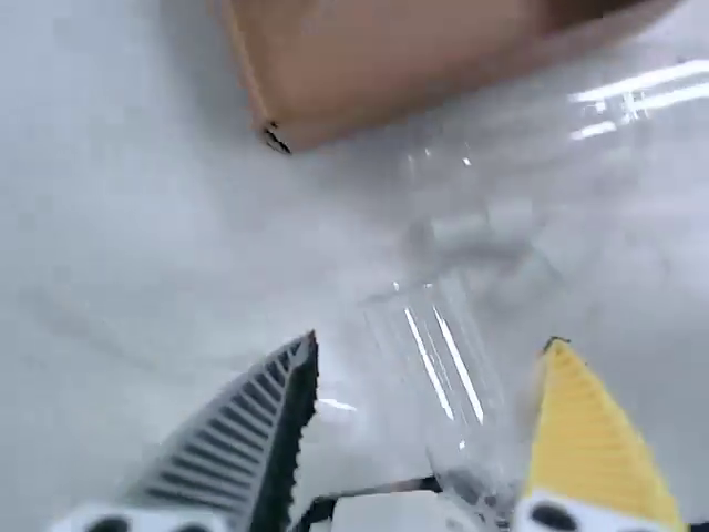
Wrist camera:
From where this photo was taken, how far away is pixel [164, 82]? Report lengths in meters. 0.212 m.
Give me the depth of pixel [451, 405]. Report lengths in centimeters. Somewhere near 21.7 cm.
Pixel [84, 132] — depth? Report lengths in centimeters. I'd estimate 21.3 cm.
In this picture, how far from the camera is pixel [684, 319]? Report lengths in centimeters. Maybe 21.3 cm.
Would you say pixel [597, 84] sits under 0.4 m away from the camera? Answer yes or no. yes
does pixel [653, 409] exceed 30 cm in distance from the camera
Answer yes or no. no
